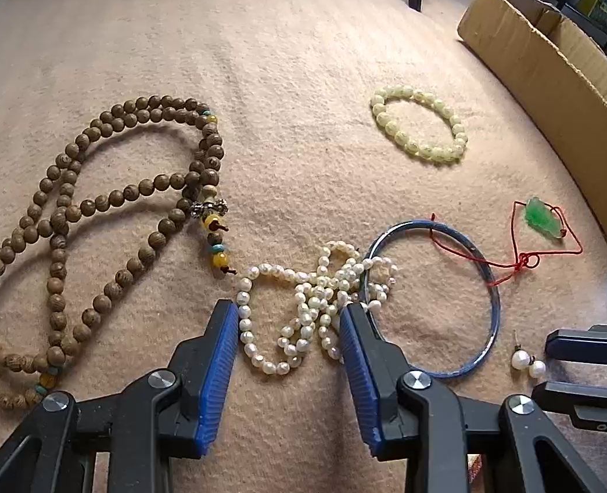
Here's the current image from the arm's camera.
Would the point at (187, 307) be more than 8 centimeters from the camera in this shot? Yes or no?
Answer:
yes
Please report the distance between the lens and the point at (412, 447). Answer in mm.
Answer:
The point at (412, 447) appears at a camera distance of 67 millimeters.
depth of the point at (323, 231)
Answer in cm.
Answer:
The point at (323, 231) lies at roughly 14.5 centimeters from the camera.
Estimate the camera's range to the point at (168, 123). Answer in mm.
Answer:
The point at (168, 123) is at a depth of 153 millimeters.
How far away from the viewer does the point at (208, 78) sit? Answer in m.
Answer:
In camera coordinates, the point at (208, 78) has a depth of 0.172 meters.
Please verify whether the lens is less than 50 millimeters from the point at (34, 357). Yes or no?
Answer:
no
